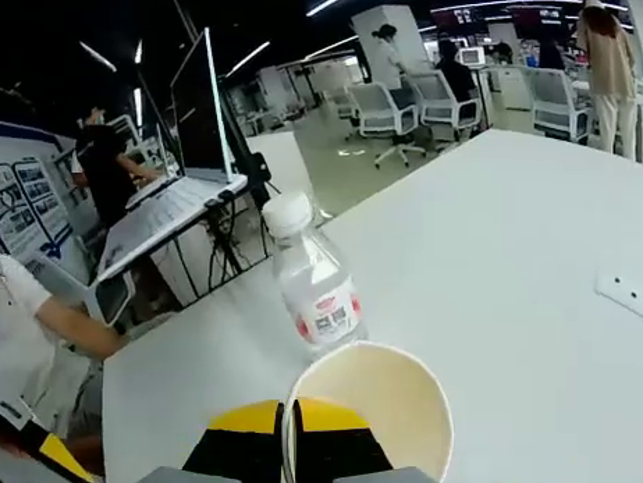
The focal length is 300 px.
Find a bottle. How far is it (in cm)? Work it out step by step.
Location: (316, 287)
Edges: (278, 284), (340, 258)
Size in the image = sqrt((340 - 278)^2 + (284 - 258)^2) = 67 px
Physical size ≈ 4.7 cm
Distance = focal length * physical size / size in the image = 300 * 4.7 / 67 = 21.0 cm
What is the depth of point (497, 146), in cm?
55.6
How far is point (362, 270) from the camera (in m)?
0.38
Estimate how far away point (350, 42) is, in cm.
415.3
